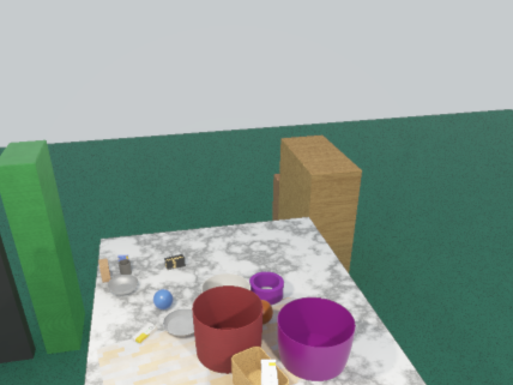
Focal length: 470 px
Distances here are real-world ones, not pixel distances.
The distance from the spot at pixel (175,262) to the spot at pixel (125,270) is 158 mm.
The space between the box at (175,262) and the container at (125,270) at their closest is 106 mm.
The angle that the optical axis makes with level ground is 25 degrees.
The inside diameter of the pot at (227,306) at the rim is 165 mm.
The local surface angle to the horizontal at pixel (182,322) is 1 degree.
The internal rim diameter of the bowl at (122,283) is 88 mm.
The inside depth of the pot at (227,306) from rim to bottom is 135 mm.
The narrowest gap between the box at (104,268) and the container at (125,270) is 30 mm.
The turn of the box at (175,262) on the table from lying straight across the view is 25 degrees.
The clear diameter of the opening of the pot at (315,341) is 179 mm.
